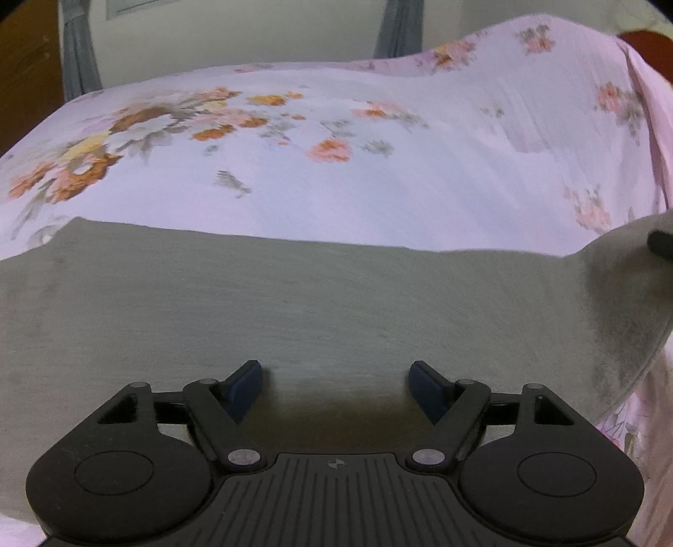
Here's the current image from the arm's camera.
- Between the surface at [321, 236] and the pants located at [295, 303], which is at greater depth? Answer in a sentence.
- Comparing the pants located at [295, 303] and the surface at [321, 236], the more distant object is the surface at [321, 236].
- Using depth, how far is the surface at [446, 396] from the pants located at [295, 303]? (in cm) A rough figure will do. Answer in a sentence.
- As the crow flies, the surface at [446, 396] to the pants located at [295, 303] is 12 cm.
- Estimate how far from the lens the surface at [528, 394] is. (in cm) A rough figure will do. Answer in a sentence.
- From the viewpoint of this photo, the surface at [528, 394] is 8 cm away.
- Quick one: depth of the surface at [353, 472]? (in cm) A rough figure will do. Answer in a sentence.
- The distance between the lens and the surface at [353, 472] is 6 cm.
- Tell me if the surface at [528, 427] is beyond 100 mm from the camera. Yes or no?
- no
